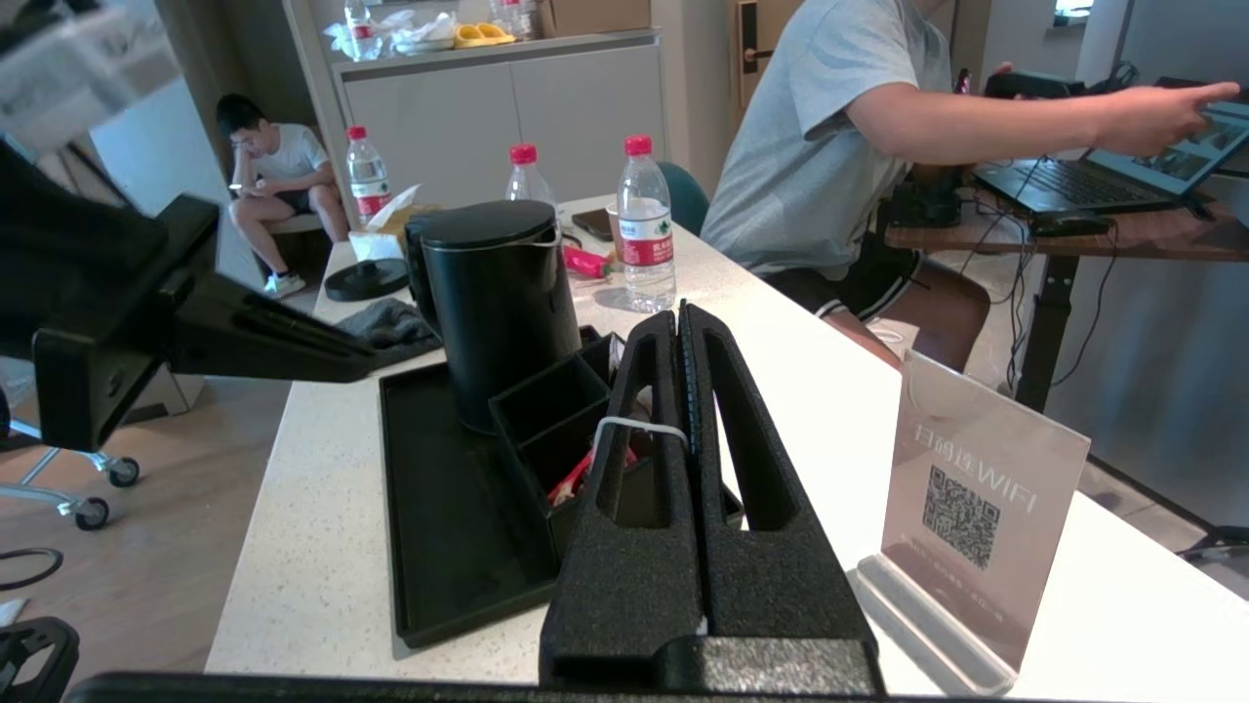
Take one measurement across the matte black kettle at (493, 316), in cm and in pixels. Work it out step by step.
Physical span ≈ 13.0 cm
Endpoints: (432, 328), (571, 301)
Span in the image = √((571 - 432)² + (328 - 301)²) = 142 px
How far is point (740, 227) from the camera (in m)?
1.231
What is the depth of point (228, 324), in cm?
24.5
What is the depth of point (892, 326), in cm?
143.0
